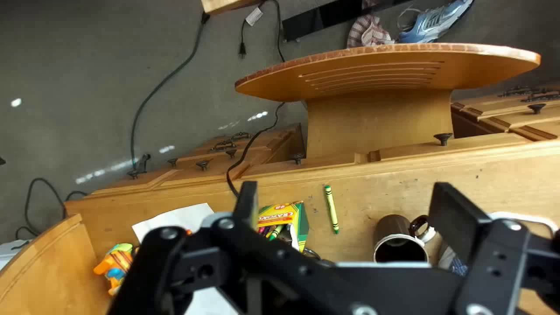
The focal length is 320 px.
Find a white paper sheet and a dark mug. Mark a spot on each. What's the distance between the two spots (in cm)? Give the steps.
White paper sheet: at (180, 218), depth ≈ 61.8 cm
Dark mug: at (401, 234), depth ≈ 44.9 cm
Gap in the image plane ≈ 36.4 cm
Depth gap = 61.8 − 44.9 = 16.9 cm
Distance = √(gap in the image plane² + depth gap²) = √(36.4² + 16.9²) = 40.1 cm
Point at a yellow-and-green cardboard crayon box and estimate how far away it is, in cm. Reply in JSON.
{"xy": [282, 213], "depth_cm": 52.2}
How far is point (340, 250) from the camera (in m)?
0.568
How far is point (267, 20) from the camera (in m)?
1.229
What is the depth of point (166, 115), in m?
1.434
